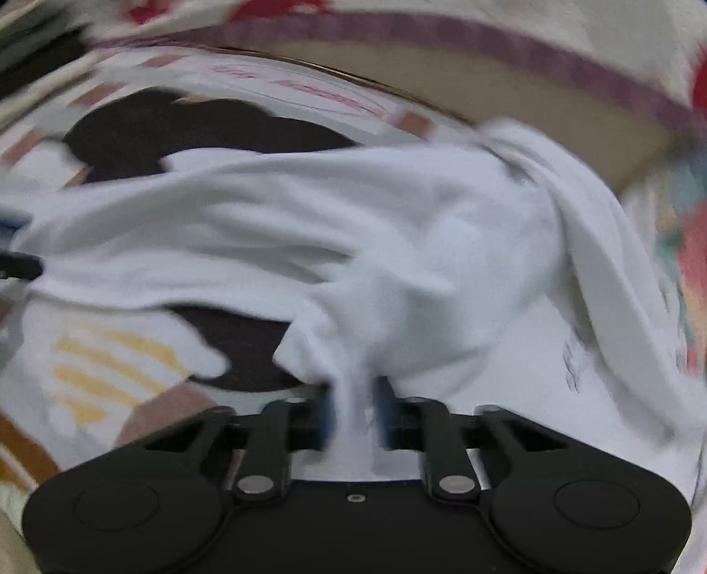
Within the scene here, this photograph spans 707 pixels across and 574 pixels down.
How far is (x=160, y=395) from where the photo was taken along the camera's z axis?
17.1cm

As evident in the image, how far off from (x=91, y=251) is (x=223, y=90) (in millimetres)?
326

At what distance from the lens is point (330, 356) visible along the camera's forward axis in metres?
0.15

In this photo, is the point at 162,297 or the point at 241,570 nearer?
the point at 241,570

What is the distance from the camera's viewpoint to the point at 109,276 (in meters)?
0.18

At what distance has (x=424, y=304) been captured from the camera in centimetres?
14.4

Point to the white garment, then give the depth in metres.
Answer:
(357, 230), 0.175 metres

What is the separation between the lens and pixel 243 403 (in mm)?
179

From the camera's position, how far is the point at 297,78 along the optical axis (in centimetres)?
43.5

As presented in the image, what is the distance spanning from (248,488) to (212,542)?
0.046ft

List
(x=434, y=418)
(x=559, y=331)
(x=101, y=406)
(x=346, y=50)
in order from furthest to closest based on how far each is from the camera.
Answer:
(x=346, y=50), (x=559, y=331), (x=101, y=406), (x=434, y=418)

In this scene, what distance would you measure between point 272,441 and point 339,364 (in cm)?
7.6

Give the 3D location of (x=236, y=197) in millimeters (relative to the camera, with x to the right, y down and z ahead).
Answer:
(-65, -50, 179)

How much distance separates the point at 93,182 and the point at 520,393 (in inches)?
16.55

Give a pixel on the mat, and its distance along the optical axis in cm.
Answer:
[128,358], 17.8 cm

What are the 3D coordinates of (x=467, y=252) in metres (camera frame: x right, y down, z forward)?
(0.053, -0.017, 0.152)

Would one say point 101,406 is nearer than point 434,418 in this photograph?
No

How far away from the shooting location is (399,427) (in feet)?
0.29

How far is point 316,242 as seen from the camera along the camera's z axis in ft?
0.59
